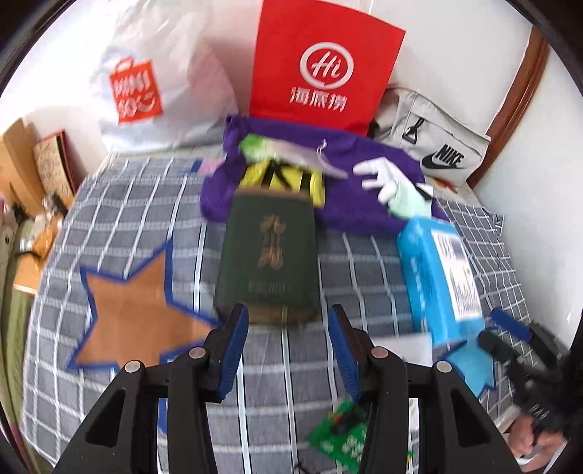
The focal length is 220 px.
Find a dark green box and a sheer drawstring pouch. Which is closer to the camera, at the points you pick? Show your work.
Dark green box: at (269, 256), depth: about 17.2 cm
Sheer drawstring pouch: at (310, 160), depth: about 28.4 cm
Compare the depths: 17.2 < 28.4
Answer: dark green box
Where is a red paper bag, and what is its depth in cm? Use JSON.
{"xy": [320, 69], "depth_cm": 26.1}
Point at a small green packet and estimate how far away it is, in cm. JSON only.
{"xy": [342, 437], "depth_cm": 15.2}
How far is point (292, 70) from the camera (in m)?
0.264
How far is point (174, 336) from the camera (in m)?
0.178
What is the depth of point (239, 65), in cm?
28.1
